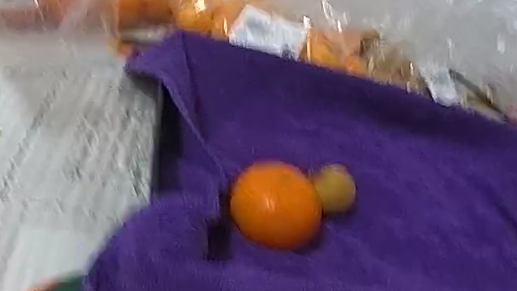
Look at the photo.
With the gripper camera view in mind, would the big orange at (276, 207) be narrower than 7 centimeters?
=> Yep
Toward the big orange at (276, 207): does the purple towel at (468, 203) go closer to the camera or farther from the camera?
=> Closer
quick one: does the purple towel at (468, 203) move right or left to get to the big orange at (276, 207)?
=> Left
